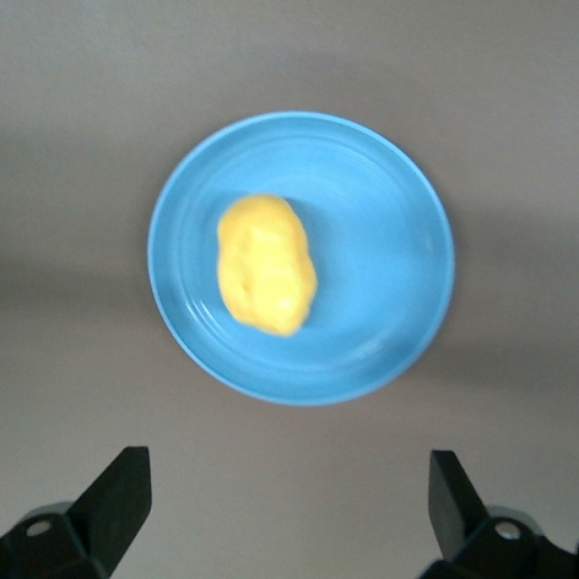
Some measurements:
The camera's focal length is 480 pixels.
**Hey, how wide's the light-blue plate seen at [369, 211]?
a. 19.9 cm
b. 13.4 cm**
a

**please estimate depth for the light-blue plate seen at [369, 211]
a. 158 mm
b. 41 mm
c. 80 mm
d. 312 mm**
d

